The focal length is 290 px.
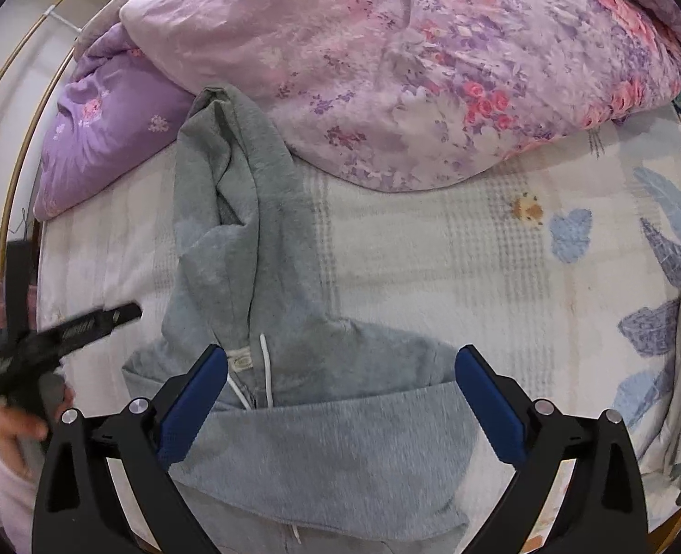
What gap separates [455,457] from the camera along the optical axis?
0.245 m

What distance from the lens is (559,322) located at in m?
0.232

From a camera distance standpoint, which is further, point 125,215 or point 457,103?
point 125,215

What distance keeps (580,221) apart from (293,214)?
32.5cm

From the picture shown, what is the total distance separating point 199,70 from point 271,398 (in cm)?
42.3

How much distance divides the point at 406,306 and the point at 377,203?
11.0 centimetres

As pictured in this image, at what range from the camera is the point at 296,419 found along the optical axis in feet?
0.913

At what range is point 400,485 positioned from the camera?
0.244 m

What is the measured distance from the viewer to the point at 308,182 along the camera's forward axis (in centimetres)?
30.7

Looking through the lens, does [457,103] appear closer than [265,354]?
Yes

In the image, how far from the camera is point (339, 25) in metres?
0.209

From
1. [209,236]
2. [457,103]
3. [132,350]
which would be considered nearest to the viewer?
[457,103]

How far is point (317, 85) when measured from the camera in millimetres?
252

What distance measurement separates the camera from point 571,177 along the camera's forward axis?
23.2cm

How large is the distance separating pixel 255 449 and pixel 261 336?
0.143 metres

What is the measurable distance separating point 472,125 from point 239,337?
1.070 ft

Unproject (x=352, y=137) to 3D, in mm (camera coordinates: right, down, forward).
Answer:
(12, -138, 260)

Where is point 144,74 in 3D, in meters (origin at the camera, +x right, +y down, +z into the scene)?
(-0.339, -0.348, 0.311)

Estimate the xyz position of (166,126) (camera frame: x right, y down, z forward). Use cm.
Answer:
(-27.8, -23.8, 34.8)

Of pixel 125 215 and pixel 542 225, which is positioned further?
pixel 125 215

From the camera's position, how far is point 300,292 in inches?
11.62

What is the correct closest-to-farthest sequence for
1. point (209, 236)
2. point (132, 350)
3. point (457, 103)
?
point (457, 103) → point (209, 236) → point (132, 350)

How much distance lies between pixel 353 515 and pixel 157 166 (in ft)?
1.905
